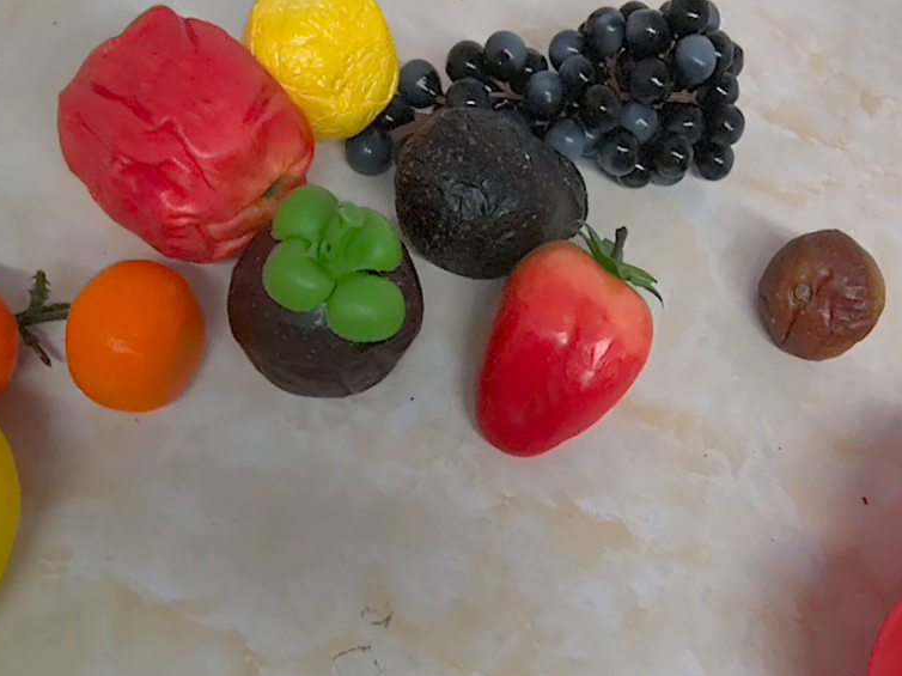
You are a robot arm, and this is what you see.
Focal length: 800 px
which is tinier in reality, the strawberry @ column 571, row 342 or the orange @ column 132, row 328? The orange.
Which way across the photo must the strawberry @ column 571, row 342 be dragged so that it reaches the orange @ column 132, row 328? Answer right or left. Left.
